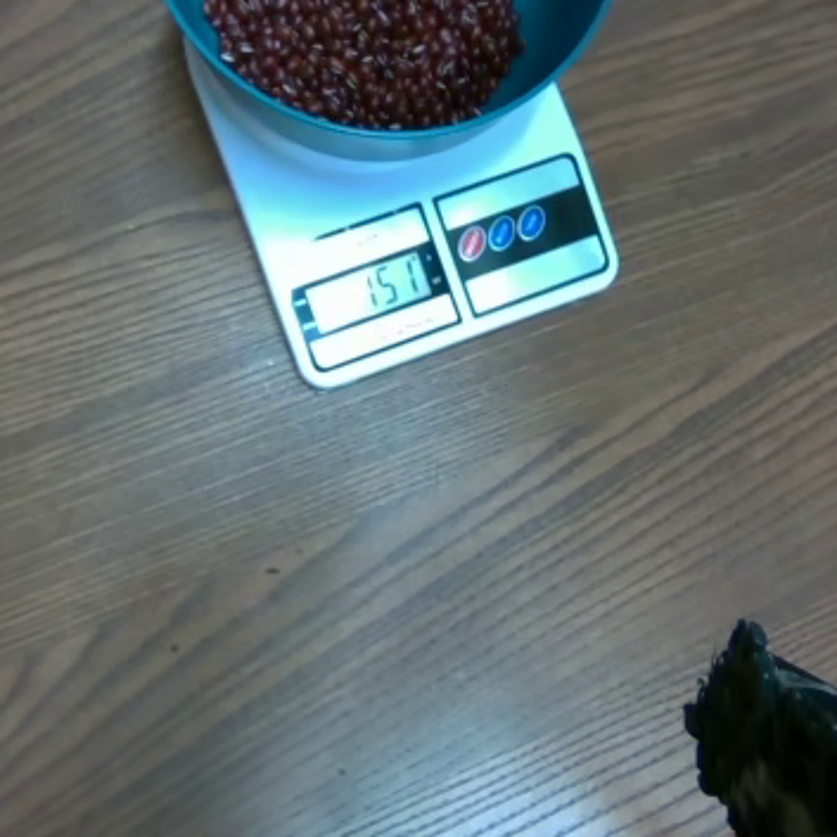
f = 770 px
To center the gripper on the display near (385,288), go left or right?
right

The scale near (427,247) closer than 100 mm to the fingertips?
No

Along the approach axis only, how far from the fingertips to the display near (385,288) (mm)?
255

